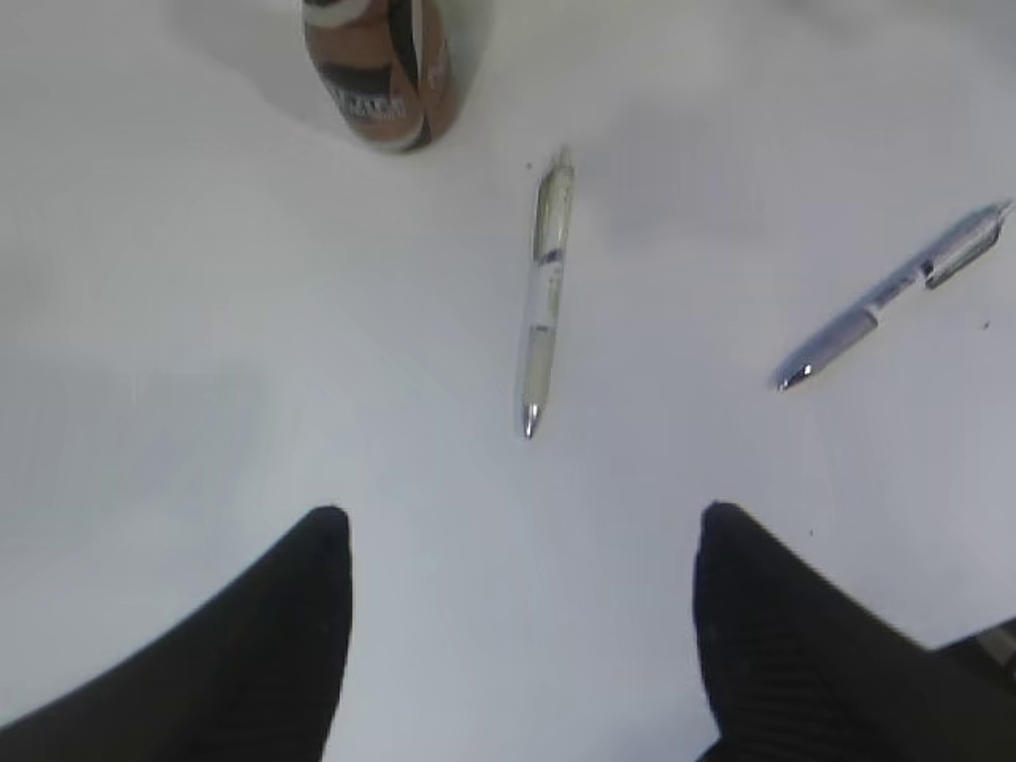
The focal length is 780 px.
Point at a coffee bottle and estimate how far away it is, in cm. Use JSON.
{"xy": [378, 51], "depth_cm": 30.4}
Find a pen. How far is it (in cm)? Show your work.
Position in the image: (556, 189)
Edges: (528, 438), (559, 154)
Size in the image = sqrt((559 - 528)**2 + (438 - 154)**2) = 286 px
Physical size ~ 14.3 cm
Distance from the camera = focal length * physical size / size in the image = 780 * 14.3 / 286 = 39.0 cm
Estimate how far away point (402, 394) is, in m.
0.376
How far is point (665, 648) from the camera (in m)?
0.358
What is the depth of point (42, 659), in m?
0.364
